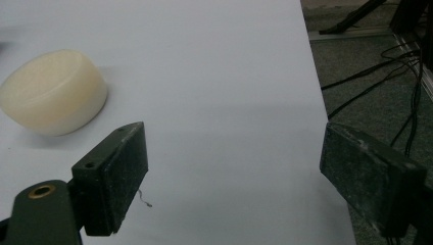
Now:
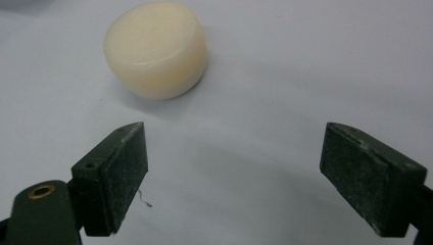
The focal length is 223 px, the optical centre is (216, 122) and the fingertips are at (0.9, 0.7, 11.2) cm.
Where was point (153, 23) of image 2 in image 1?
[44, 68]
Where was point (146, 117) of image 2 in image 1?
[51, 152]
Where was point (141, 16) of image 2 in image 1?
[34, 65]
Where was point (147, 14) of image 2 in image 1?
[40, 62]
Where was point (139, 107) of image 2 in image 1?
[44, 146]
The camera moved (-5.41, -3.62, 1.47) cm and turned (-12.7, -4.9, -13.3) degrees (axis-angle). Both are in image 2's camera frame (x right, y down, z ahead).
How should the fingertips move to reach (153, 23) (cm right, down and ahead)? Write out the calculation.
Same point in image 1: (44, 68)
Lens distortion: small
Without the rotation = (44, 68) rotated by (12.7, 4.9, 13.3) degrees = (80, -22)
Shift in x = 80 − 153 = -73 px
Pixels from centre = 80 − 216 = -136 px
Depth = (focal length × move right − pixels from centre × move ahead) / shift = (223 × (-5.41) − (-136) × 1.47) / (-73) = (-1206.43 − (-199.92)) / (-73) = -1006.51 / (-73) = 13.8 cm
Right of the camera = (x − centre x) × depth / focal length = (153 − 216) × 13.8 / 223 = -3.9 cm
Down from the camera = (y − centre y) × depth / focal length = (23 − 122) × 13.8 / 223 = -6.1 cm
Offset = (right, down, depth) − fingertips = (-3.9, -6.1, 13.8) − (0.9, 0.7, 11.2) = (-4.8, -6.8, 2.6) cm
Between the fingers? no
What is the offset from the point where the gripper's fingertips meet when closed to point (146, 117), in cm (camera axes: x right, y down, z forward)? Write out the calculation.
Same point in image 1: (51, 152)
Lens distortion: small
Without the rotation = (51, 152) rotated by (12.7, 4.9, 13.3) degrees = (80, 67)
Shift in x = 80 − 146 = -66 px
Pixels from centre = 80 − 216 = -136 px
Depth = (focal length × move right − pixels from centre × move ahead) / shift = (223 × (-5.41) − (-136) × 1.47) / (-66) = (-1206.43 − (-199.92)) / (-66) = -1006.51 / (-66) = 15.3 cm
Right of the camera = (x − centre x) × depth / focal length = (146 − 216) × 15.3 / 223 = -4.8 cm
Down from the camera = (y − centre y) × depth / focal length = (117 − 122) × 15.3 / 223 = -0.3 cm
Offset = (right, down, depth) − fingertips = (-4.8, -0.3, 15.3) − (0.9, 0.7, 11.2) = (-5.7, -1.0, 4.1) cm
Between the fingers? no
